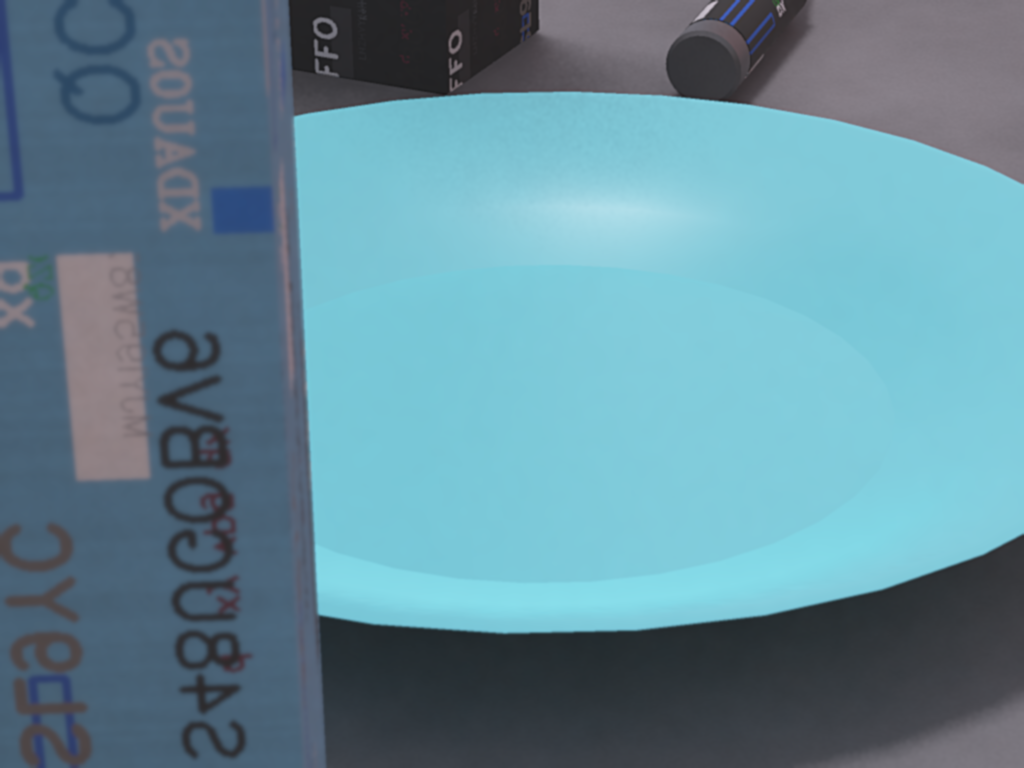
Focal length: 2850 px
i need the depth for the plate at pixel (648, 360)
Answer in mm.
552mm, roughly.
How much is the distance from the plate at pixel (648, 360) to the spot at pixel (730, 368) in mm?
Straight line: 16mm.
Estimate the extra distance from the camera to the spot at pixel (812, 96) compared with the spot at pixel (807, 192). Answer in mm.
Roughly 94mm.
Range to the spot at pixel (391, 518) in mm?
Somewhere near 497mm.
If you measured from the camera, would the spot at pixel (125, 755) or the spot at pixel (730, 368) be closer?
The spot at pixel (125, 755) is nearer.
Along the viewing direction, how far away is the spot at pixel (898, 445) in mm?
It's about 518mm away.
